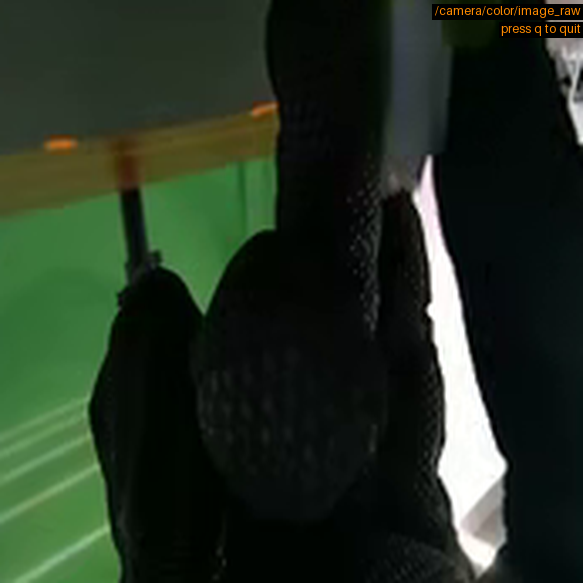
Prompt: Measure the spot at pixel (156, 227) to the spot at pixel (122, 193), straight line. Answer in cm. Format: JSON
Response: {"estimate_cm": 83.1}

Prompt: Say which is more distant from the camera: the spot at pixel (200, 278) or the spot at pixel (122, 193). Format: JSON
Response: {"estimate": "spot at pixel (200, 278)"}

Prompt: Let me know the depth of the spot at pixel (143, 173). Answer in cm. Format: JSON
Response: {"estimate_cm": 35.0}

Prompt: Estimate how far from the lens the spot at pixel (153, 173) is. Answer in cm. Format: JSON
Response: {"estimate_cm": 36.0}

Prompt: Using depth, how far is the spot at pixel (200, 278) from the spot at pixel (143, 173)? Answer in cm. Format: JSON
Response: {"estimate_cm": 93.6}

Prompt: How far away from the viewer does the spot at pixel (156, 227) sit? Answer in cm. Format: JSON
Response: {"estimate_cm": 117.1}

